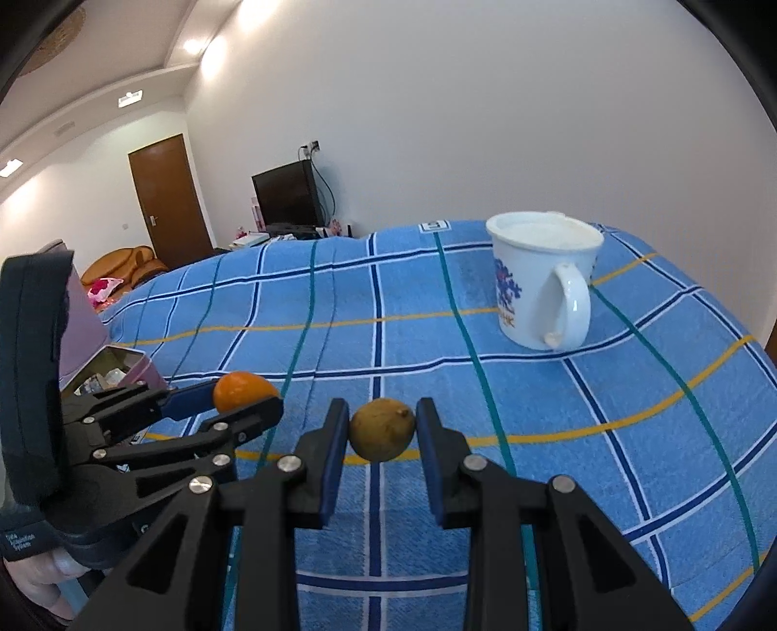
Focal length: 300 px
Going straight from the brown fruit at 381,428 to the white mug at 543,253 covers 15.4 centimeters.
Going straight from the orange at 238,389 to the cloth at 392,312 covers 18.3 centimeters.
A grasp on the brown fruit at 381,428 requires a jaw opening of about 2.5 centimeters.
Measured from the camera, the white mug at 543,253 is 17.3 centimeters away.
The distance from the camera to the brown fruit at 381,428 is 11.2 centimeters.
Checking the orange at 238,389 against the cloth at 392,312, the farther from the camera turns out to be the cloth.
